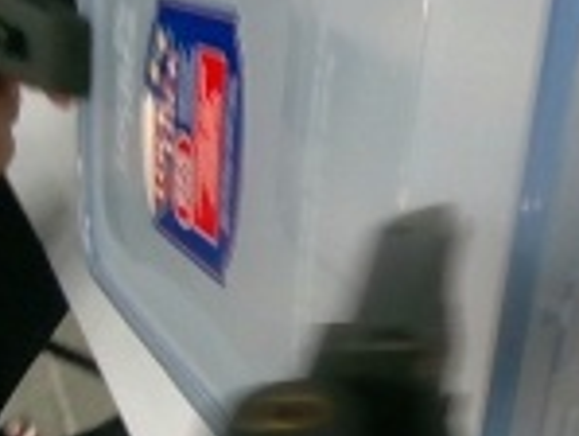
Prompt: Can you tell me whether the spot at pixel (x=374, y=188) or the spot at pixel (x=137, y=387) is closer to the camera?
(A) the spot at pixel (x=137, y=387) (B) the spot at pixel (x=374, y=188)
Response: (B)

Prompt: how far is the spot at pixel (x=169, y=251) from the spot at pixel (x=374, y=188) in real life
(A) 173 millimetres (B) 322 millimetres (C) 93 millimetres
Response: (C)

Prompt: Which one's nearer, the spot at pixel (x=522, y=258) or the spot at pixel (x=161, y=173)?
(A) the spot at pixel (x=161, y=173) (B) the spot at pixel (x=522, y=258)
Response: (B)

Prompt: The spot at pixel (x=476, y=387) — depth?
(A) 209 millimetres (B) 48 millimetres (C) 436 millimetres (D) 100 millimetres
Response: (D)

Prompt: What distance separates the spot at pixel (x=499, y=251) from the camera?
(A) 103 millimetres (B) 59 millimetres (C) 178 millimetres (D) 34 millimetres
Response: (A)

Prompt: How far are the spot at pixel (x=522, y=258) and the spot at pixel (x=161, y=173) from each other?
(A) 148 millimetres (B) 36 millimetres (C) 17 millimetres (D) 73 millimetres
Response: (A)

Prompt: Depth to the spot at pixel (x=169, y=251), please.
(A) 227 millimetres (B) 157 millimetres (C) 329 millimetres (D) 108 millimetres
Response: (A)

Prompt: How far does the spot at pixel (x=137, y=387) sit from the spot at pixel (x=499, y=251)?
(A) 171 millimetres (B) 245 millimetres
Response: (B)

